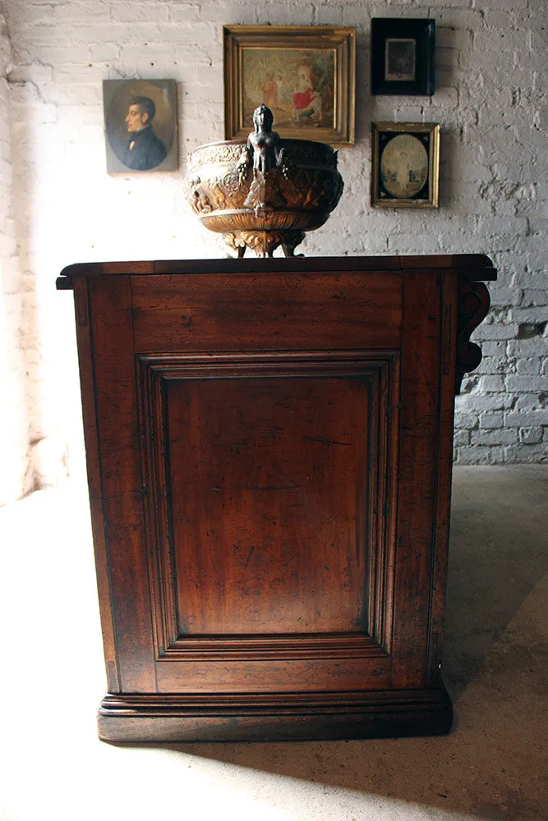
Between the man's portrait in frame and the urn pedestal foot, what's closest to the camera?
The urn pedestal foot.
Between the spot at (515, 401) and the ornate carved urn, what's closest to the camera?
The ornate carved urn.
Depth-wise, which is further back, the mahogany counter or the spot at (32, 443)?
The spot at (32, 443).
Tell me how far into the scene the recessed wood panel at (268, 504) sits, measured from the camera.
5.4 ft.
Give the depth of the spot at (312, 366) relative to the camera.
5.2 ft.
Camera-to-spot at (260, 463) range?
5.4 ft.
